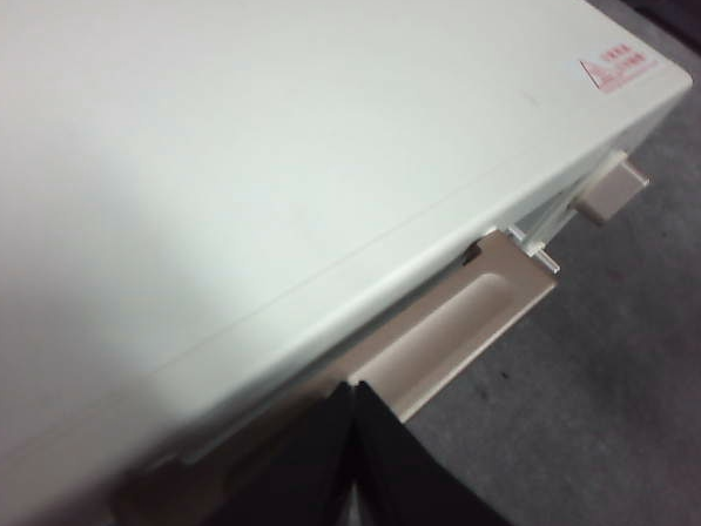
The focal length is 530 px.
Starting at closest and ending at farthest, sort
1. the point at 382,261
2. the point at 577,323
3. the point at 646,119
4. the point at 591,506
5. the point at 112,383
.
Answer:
the point at 112,383, the point at 382,261, the point at 646,119, the point at 591,506, the point at 577,323

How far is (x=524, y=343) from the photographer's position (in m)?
0.390

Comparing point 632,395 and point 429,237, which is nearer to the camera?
point 429,237

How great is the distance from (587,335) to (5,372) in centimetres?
39.4

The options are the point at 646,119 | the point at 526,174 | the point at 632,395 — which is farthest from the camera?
the point at 632,395

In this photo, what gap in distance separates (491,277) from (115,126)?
0.377 feet

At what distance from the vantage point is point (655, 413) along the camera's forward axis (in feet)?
1.252

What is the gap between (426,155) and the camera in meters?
0.163

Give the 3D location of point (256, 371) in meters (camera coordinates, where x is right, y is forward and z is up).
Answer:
(-0.020, 0.114, -0.023)

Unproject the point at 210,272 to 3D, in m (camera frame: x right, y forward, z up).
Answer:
(-0.033, 0.124, -0.002)

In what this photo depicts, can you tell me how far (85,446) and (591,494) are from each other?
330 millimetres

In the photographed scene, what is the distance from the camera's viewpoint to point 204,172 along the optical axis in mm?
141

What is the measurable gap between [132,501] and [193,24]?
14.2 cm

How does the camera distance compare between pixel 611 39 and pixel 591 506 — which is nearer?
pixel 611 39

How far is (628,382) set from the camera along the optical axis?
392 mm

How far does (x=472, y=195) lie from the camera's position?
158 millimetres

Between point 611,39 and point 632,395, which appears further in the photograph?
point 632,395

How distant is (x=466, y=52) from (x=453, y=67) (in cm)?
1.3

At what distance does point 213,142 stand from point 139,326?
5.8 centimetres

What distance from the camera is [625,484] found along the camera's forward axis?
344 millimetres

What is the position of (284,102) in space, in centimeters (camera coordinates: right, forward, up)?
(-2.0, 16.2, 4.8)

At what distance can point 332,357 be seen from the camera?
0.139 meters

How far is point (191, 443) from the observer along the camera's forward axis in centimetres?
11.2
